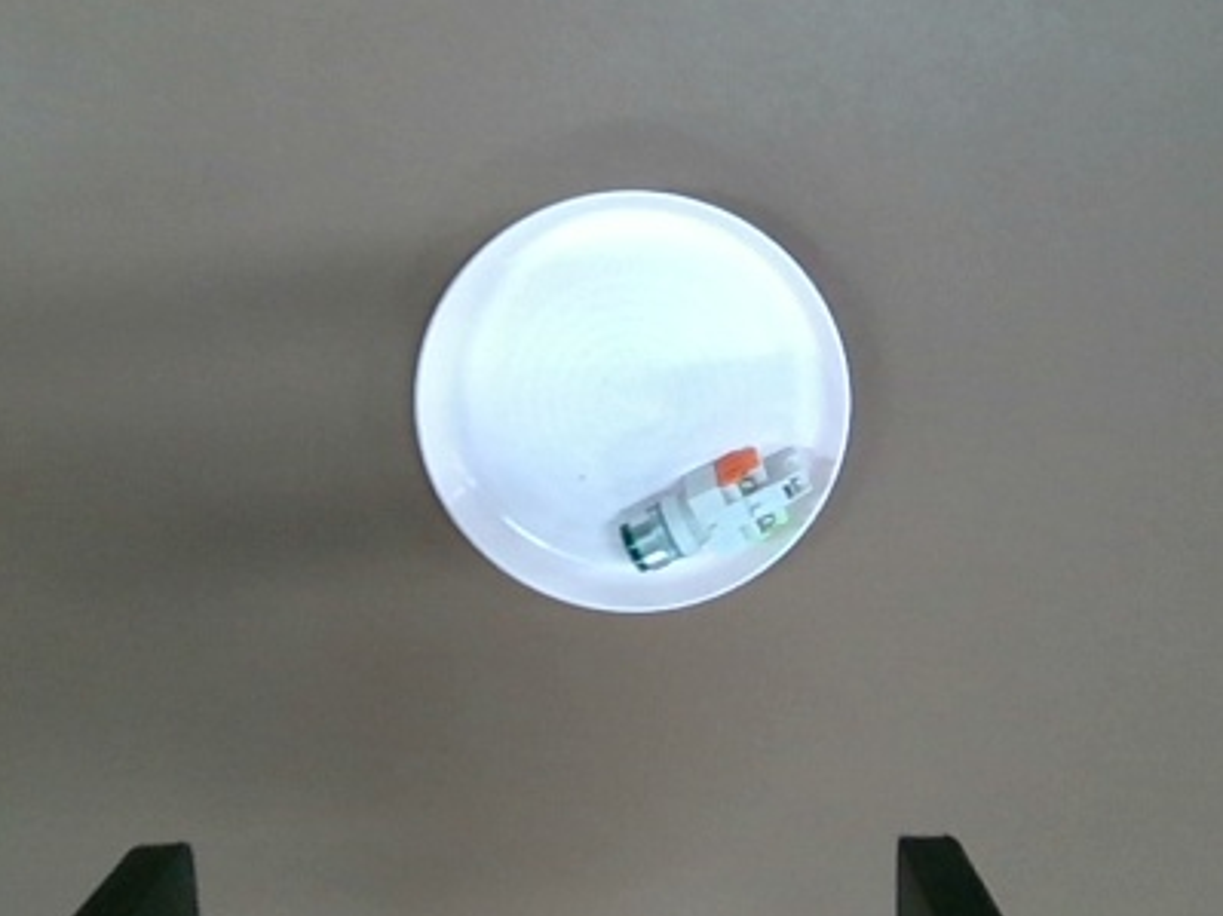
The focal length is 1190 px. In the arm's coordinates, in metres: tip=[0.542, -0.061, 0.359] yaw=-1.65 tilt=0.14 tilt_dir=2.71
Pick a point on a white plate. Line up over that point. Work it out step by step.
White plate: pixel (629, 335)
Spot straight below the gripper: (634, 361)
Error right in the image ~ -0.002 m
Error up in the image ~ 0.011 m
Image right, in the arm's axes = (cos(yaw), sin(yaw)) = (cos(-1.65), sin(-1.65)) = (-0.079, -0.997)
Image up, in the arm's axes = (-sin(yaw), cos(yaw)) = (0.997, -0.079)
Move = error right * image right + error up * image up = -0.002 * (-0.079, -0.997) + 0.011 * (0.997, -0.079) = (0.011, 0.001) m
Target = tip + move = (0.542, -0.061) + (0.011, 0.001) = (0.553, -0.060) m
Length of the move = sqrt(0.011**2 + 0.001**2) = 0.011 m
Lined up before moving (within 0.02 m)? 0.011 < 0.02, so yes
